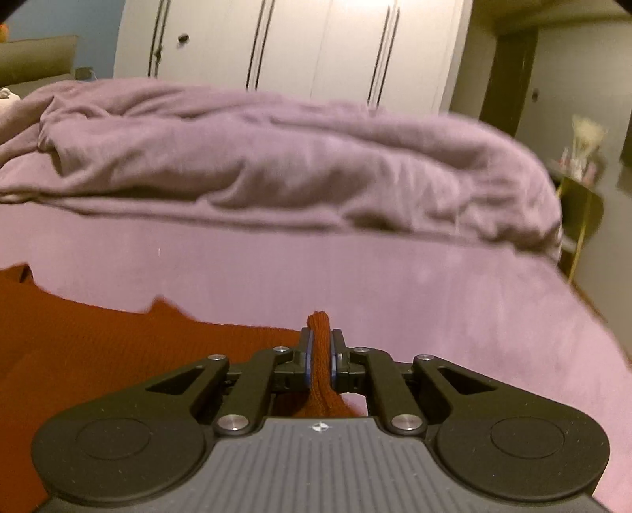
depth from camera for the spot at (353, 131)
The spot at (353, 131) sits about 0.445 m away.
depth from camera for the spot at (196, 202)
The spot at (196, 202) sits about 0.339 m away.
depth from camera for the spot at (446, 277)
The spot at (446, 277) sits about 0.305 m away.
depth from camera for the spot at (217, 29)
The spot at (217, 29) sits about 1.406 m away.
